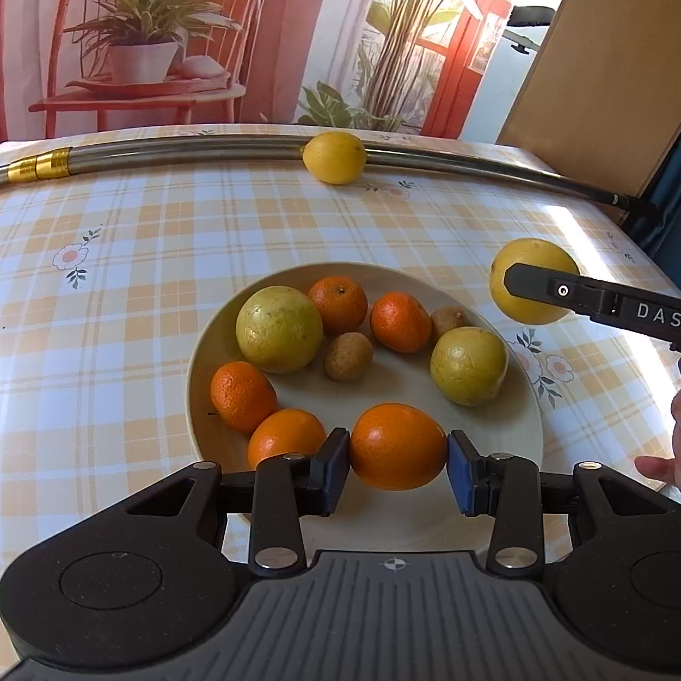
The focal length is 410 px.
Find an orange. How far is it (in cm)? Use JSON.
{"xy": [398, 448], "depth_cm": 13.8}
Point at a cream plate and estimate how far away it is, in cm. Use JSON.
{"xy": [371, 520], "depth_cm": 18.6}
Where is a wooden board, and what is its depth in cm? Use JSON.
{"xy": [622, 67], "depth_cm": 54.4}
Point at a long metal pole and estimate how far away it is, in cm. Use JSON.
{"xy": [178, 148], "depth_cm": 33.2}
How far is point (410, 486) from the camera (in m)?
0.141
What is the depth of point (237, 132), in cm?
42.9
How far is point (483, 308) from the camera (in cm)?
32.7
